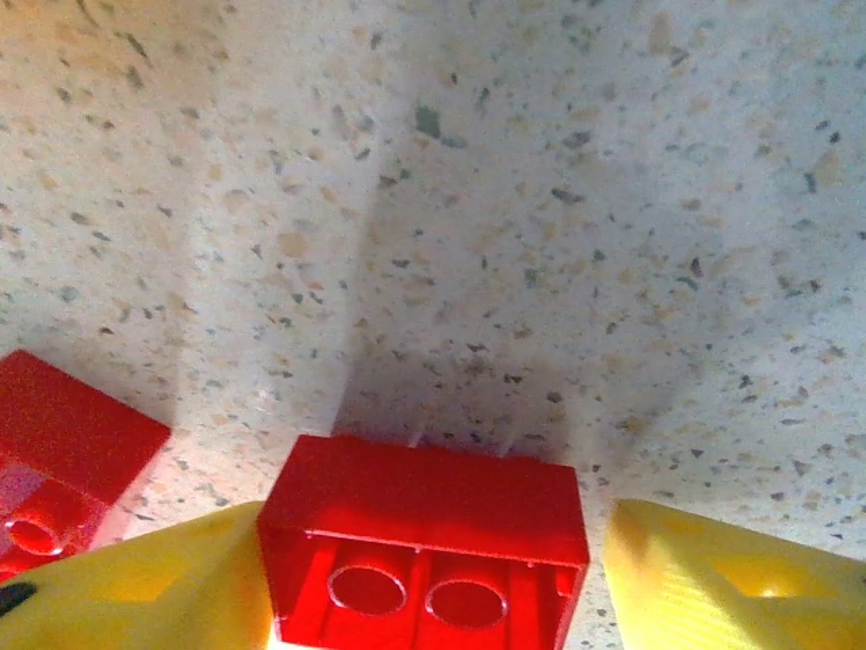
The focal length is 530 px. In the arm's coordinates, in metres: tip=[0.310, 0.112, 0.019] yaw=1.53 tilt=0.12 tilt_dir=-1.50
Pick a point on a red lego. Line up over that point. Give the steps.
Red lego: at (479, 582)
Going straight down, the gripper lands at: (442, 527)
Error right in the image: about 0.007 m
Error up in the image: about -0.001 m
Image right, in the arm's axes = (cos(yaw), sin(yaw)) = (cos(1.53), sin(1.53)) = (0.041, 0.999)
Image up, in the arm's axes = (-sin(yaw), cos(yaw)) = (-0.999, 0.041)
Move = error right * image right + error up * image up = 0.007 * (0.041, 0.999) + (-0.001) * (-0.999, 0.041) = (0.001, 0.007) m
Goal = tip + move = (0.310, 0.112) + (0.001, 0.007) = (0.311, 0.119) m
Distance to move = sqrt(0.001^2 + 0.007^2) = 0.007 m
Lined up before the move (within 0.02 m)? 0.007 < 0.02, so yes
